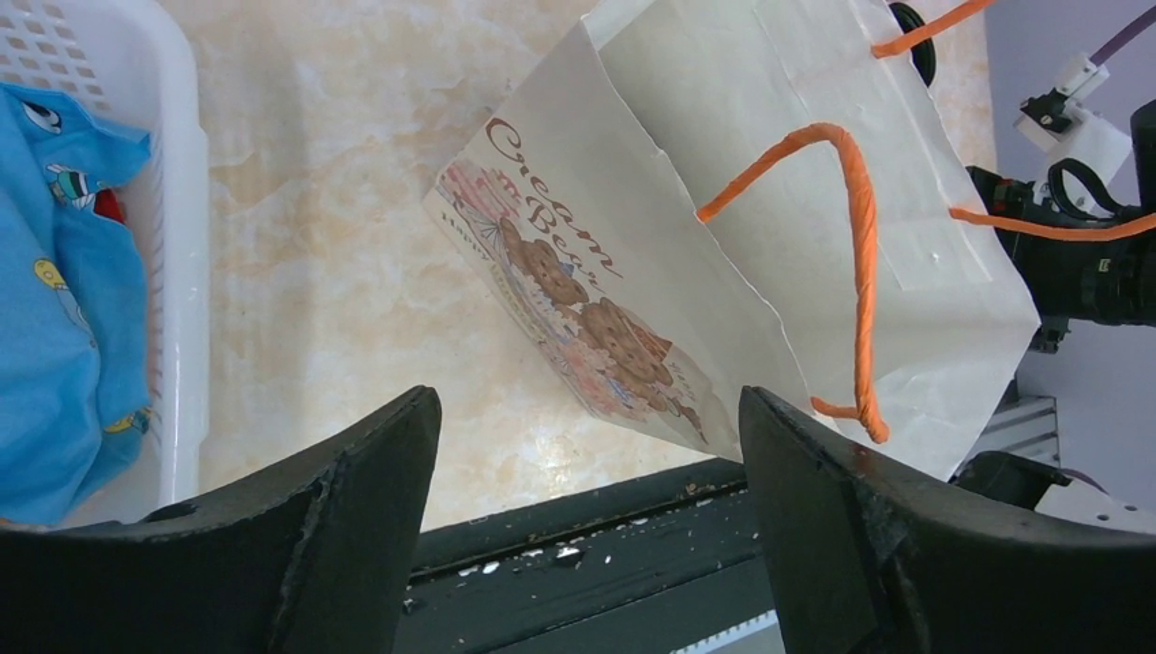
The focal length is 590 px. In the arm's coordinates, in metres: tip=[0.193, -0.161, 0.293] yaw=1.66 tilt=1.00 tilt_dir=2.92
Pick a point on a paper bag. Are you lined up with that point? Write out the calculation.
Paper bag: pixel (676, 309)
Where the gripper would land, going straight down: (408, 378)
Gap right in the picture ≈ 0.068 m
Gap up in the picture ≈ 0.032 m
Picture right, in the arm's axes = (cos(yaw), sin(yaw)) = (cos(1.66), sin(1.66)) = (-0.089, 0.996)
Picture up, in the arm's axes = (-sin(yaw), cos(yaw)) = (-0.996, -0.089)
Move = gap right * picture right + gap up * picture up = 0.068 * (-0.089, 0.996) + 0.032 * (-0.996, -0.089) = (-0.038, 0.065) m
Goal = tip + move = (0.193, -0.161) + (-0.038, 0.065) = (0.155, -0.096) m
Distance to move = sqrt((-0.038)^2 + 0.065^2) = 0.075 m
Lined up (within 0.02 m)? 0.075 >= 0.02, so no
